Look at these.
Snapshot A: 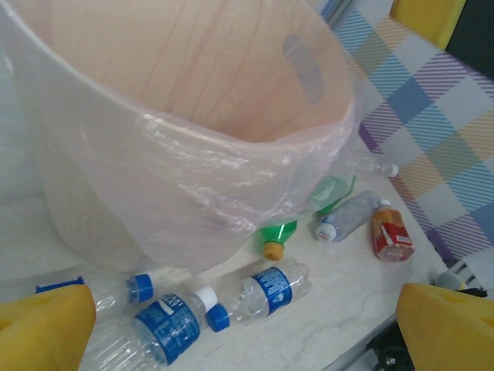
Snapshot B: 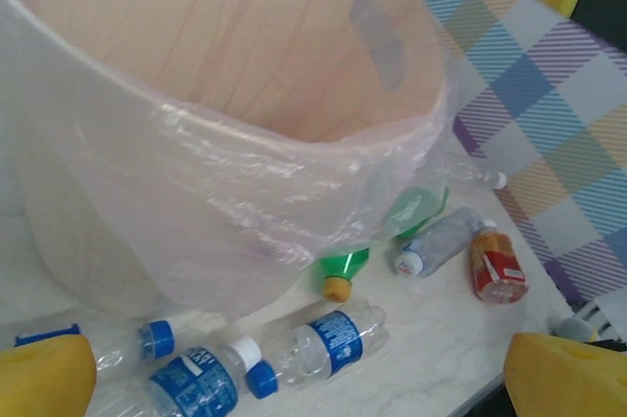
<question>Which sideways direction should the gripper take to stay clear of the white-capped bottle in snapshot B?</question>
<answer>Right</answer>
